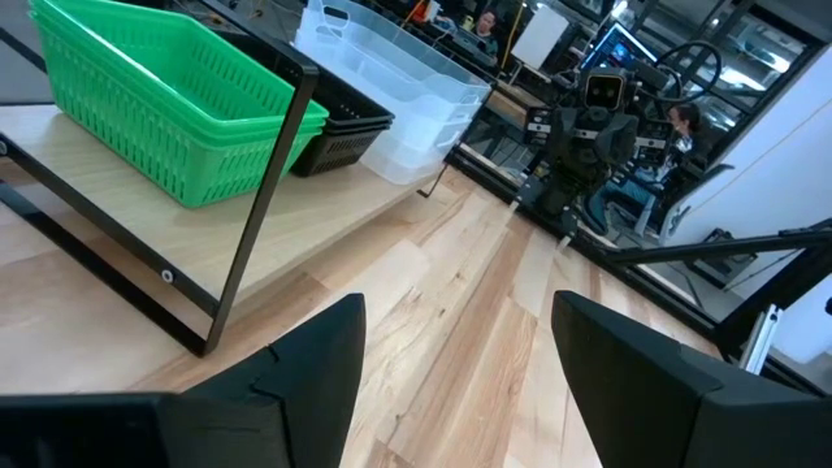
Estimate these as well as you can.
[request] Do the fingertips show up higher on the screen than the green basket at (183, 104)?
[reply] no
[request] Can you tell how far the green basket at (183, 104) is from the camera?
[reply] 22.6 cm
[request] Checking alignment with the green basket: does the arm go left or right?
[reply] left
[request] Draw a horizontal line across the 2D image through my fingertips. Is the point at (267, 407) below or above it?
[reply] below
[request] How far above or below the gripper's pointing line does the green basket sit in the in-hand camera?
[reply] 4.6 cm up
